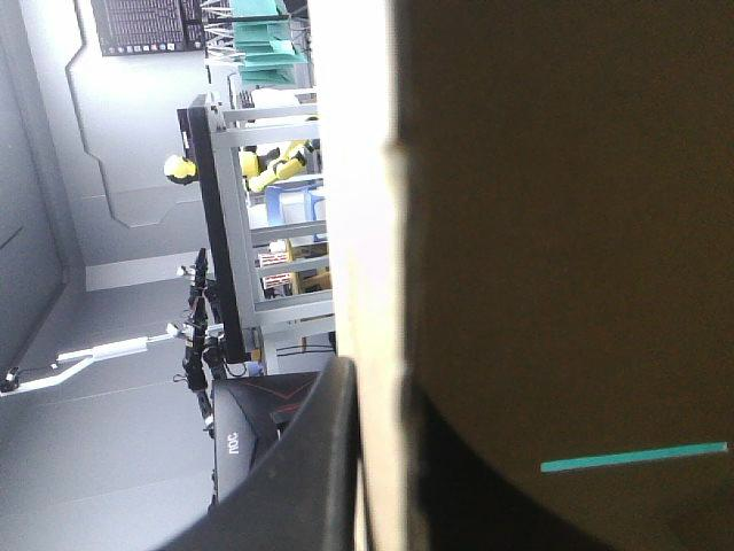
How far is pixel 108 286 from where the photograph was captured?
472.5 centimetres

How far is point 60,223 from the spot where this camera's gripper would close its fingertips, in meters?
5.119

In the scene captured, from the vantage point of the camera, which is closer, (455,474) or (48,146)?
(455,474)

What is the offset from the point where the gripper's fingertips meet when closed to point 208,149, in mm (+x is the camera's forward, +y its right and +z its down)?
(1406, -415, -293)

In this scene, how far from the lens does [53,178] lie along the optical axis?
14.732 ft

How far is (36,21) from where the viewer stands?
13.430 feet

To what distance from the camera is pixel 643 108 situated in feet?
0.296

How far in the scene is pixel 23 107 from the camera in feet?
13.930

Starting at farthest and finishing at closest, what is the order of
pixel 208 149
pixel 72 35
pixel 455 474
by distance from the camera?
pixel 72 35, pixel 208 149, pixel 455 474

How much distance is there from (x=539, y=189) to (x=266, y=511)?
0.200ft

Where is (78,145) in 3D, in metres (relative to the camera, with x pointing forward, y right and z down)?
(4.453, -2.207, -0.793)

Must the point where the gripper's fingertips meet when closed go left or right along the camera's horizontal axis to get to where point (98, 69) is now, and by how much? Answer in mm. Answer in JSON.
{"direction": "left", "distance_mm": 1992}

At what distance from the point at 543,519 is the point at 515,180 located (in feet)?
0.160

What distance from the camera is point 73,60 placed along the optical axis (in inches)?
167.23

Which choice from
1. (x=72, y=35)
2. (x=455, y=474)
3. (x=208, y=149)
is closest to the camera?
(x=455, y=474)

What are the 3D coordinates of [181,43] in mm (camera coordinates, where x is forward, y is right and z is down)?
(4395, -1388, -1570)

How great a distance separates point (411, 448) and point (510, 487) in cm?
1.5

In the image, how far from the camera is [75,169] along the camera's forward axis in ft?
14.797

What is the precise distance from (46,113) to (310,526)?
498.6 cm

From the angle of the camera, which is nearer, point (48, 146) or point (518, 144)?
point (518, 144)

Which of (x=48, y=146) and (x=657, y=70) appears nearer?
(x=657, y=70)

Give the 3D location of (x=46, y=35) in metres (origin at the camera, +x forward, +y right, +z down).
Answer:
(4.140, -2.281, -1.533)

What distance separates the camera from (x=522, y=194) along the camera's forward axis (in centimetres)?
9.1

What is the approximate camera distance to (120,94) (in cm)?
441.1

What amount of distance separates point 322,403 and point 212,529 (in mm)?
34

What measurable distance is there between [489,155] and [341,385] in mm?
47

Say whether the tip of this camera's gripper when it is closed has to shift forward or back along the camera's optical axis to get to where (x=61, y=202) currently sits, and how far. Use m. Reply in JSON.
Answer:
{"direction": "forward", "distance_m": 4.447}
